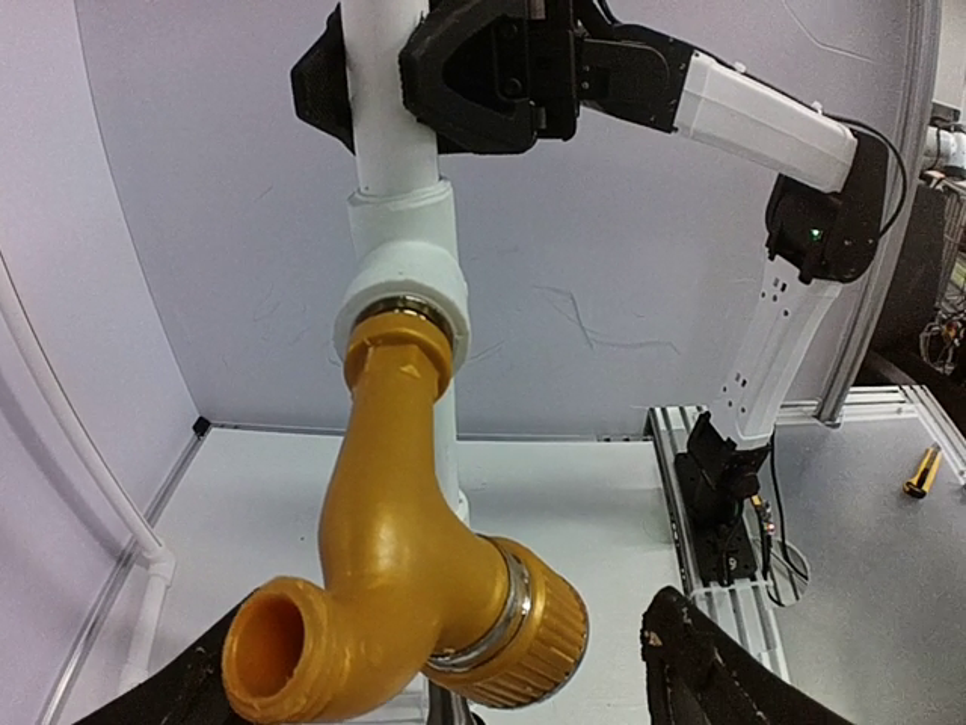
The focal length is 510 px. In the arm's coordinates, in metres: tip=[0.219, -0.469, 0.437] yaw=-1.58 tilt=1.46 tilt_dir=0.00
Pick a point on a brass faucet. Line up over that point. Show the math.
Brass faucet: pixel (438, 600)
Where the gripper would land: (471, 613)
Gap right in the image ≈ -0.004 m
Gap up in the image ≈ -0.008 m, after correcting for the viewing angle (in raw pixels, the point is above the landing spot)
Image right, in the arm's axes = (cos(yaw), sin(yaw)) = (cos(-1.58), sin(-1.58)) = (-0.009, -1.000)
Image up, in the arm's axes = (-sin(yaw), cos(yaw)) = (1.000, -0.009)
Move = gap right × image right + gap up × image up = -0.004 × (-0.009, -1.000) + (-0.008) × (1.000, -0.009) = (-0.008, 0.004) m
Goal = tip + move = (0.219, -0.469) + (-0.008, 0.004) = (0.211, -0.465) m
Distance to move = √((-0.008)² + 0.004²) = 0.009 m
Lined up to begin with (within 0.02 m)? 0.009 < 0.02, so yes
